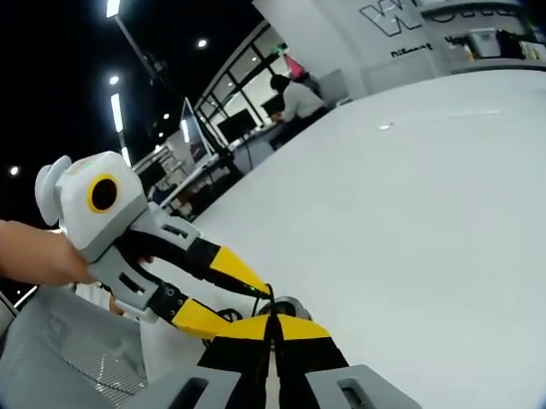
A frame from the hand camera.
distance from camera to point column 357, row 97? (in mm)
1914mm.
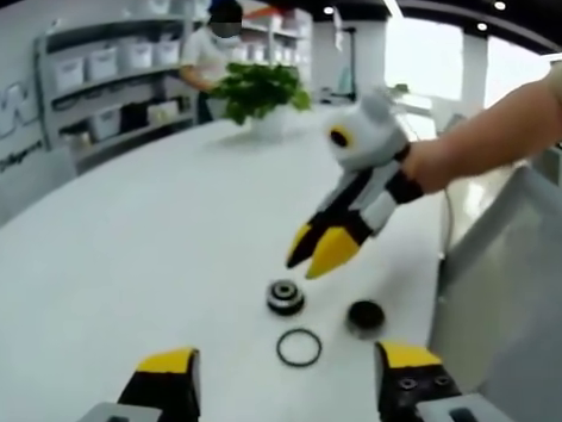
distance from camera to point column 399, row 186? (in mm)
219mm.
